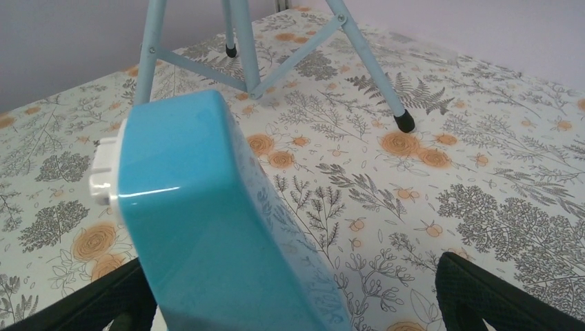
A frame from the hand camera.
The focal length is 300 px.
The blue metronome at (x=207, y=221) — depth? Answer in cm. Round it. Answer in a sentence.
The blue metronome at (x=207, y=221) has a depth from the camera of 7 cm.
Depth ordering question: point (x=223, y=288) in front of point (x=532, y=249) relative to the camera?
Yes
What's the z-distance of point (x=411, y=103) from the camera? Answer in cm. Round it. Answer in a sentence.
Relative to the camera, point (x=411, y=103) sits at a depth of 41 cm.
